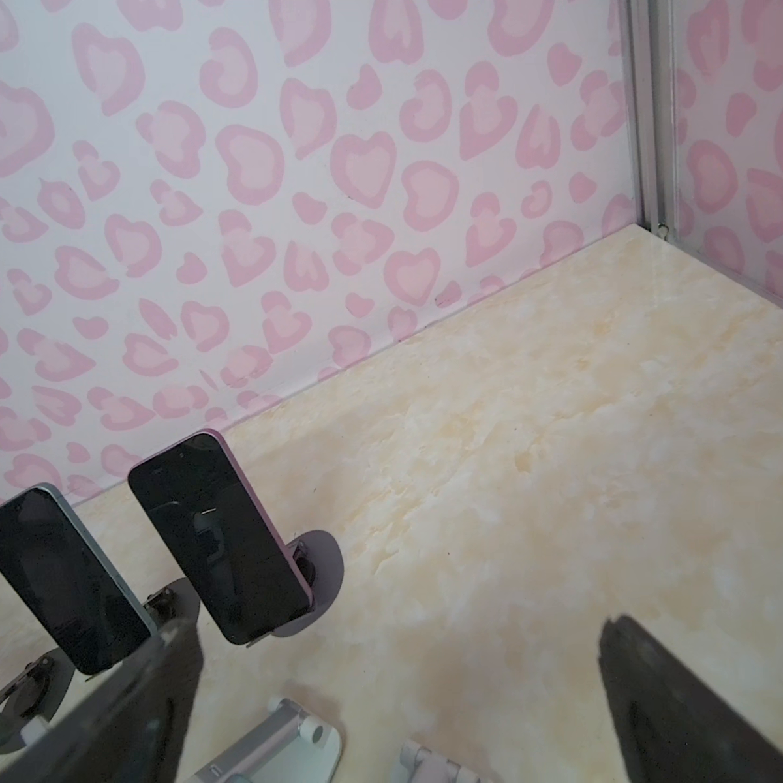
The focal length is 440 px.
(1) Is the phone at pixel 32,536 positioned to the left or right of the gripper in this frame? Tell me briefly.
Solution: Left, judging by the image.
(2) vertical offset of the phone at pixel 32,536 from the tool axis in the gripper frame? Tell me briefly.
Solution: Go 0.151 metres down.
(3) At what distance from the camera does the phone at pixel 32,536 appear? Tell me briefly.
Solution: The camera is 0.329 metres from the phone at pixel 32,536.
